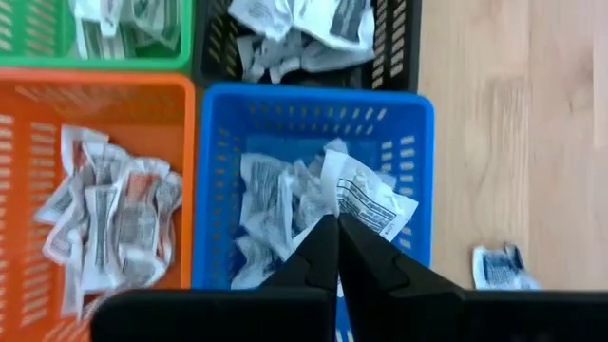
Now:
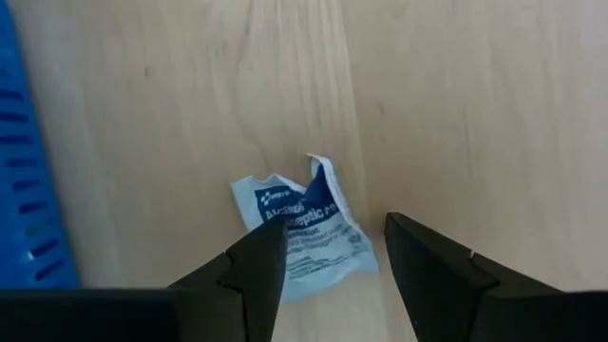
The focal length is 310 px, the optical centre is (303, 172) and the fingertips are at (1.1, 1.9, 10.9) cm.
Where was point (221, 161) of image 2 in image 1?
[461, 236]
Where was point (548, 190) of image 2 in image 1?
out of view
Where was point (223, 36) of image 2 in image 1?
[471, 178]
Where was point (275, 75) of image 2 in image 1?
[493, 200]
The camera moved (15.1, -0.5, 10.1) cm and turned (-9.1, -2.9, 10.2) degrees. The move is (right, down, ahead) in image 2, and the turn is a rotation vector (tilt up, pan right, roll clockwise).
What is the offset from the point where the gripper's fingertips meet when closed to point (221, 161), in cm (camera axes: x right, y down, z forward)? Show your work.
Same point in image 1: (461, 236)
Lens distortion: small
Corrected for the turn = (461, 236) rotated by (9.1, 2.9, -10.2) degrees = (484, 157)
Parallax in x = 484 − 221 = 263 px
Pixels from centre = 484 − 303 = 181 px
Depth = (focal length × move right − pixels from centre × move ahead) / parallax = (310 × 15.1 − 181 × 10.1) / 263 = (4681 − 1828.1) / 263 = 2852.9 / 263 = 10.8 cm
Right of the camera = (x − centre x) × depth / focal length = (221 − 303) × 10.8 / 310 = -2.9 cm
Down from the camera = (y − centre y) × depth / focal length = (161 − 172) × 10.8 / 310 = -0.4 cm
Offset = (right, down, depth) − fingertips = (-2.9, -0.4, 10.8) − (1.1, 1.9, 10.9) = (-4.0, -2.3, -0.1) cm
Between the fingers? no
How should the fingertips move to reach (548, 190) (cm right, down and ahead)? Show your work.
Same point in image 1: out of view, so can't triangulate
Estimated depth ≈ 10.7 cm
Right of the camera = (x − centre x) × depth / focal length = (548 − 303) × 10.7 / 310 = 8.5 cm
Down from the camera = (y − centre y) × depth / focal length = (190 − 172) × 10.7 / 310 = 0.6 cm
Offset = (right, down, depth) − fingertips = (8.5, 0.6, 10.7) − (1.1, 1.9, 10.9) = (7.4, -1.3, -0.2) cm
Between the fingers? no
